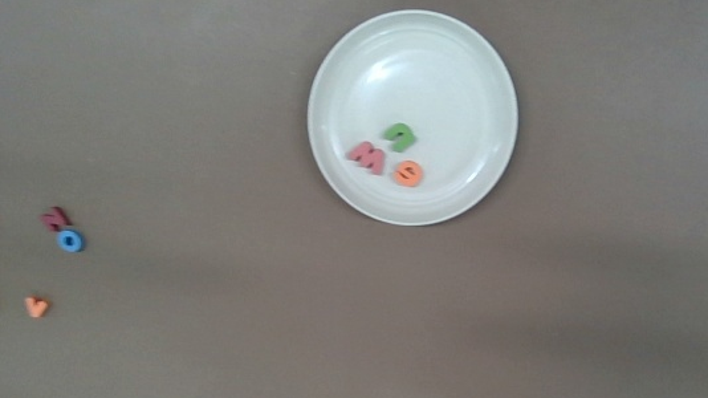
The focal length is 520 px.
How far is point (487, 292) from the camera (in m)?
0.56
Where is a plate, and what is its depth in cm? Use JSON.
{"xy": [353, 70], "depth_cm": 49.1}
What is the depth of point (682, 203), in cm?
51.4
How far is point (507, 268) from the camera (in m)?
0.55
